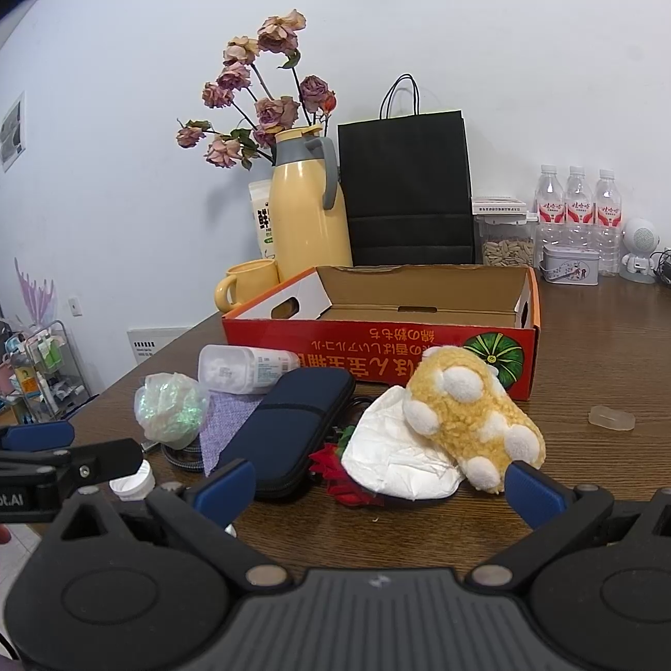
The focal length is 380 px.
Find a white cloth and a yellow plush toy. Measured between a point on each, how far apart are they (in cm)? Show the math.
White cloth: pixel (389, 460), depth: about 22.0 cm
Yellow plush toy: pixel (456, 401), depth: about 22.2 cm
Gap across the image: about 5.1 cm
Depth gap = 22.2 - 22.0 = 0.2 cm
Straight-line distance = sqrt(gap across the image^2 + depth gap^2) = sqrt(5.1^2 + 0.2^2) = 5.1 cm
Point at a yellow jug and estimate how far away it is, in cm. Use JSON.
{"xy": [306, 203], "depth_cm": 59.4}
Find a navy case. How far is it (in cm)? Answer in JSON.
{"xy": [292, 420], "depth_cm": 27.6}
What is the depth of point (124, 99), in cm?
78.1
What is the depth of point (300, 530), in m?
0.23
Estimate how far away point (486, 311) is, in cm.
53.2
